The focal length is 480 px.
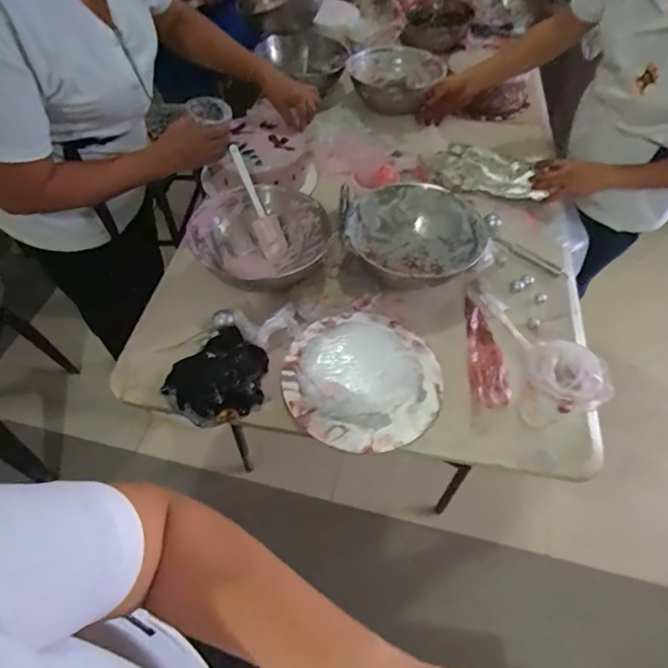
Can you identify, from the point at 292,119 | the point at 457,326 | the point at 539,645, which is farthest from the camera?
the point at 539,645

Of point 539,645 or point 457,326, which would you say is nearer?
point 457,326

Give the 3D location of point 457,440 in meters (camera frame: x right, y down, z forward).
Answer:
(0.178, 0.154, 0.703)

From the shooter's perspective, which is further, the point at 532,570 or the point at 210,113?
the point at 532,570

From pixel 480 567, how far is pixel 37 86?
56.67 inches

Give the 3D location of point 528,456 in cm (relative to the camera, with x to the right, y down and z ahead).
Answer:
(27.8, 17.5, 69.3)

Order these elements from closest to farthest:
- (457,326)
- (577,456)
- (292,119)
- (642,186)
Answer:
(577,456) < (457,326) < (642,186) < (292,119)

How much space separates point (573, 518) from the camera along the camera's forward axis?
1.337m

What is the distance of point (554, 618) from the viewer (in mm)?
1271

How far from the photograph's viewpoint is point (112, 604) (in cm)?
30.9

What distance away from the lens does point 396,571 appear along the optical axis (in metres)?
1.357

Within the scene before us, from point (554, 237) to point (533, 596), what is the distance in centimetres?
96.8

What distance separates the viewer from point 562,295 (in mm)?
859

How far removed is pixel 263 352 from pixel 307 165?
1.543ft

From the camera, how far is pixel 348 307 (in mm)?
844

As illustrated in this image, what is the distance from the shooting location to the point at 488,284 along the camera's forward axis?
88.4 cm

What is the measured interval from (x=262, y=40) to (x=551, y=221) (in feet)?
2.644

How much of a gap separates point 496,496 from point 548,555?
0.665 ft

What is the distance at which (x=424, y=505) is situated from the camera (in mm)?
1366

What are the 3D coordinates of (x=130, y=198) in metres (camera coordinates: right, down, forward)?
(-0.369, -0.246, 0.878)

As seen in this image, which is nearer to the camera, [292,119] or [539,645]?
[292,119]

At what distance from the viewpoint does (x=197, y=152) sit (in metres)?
0.871

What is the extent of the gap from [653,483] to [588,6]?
4.000 feet
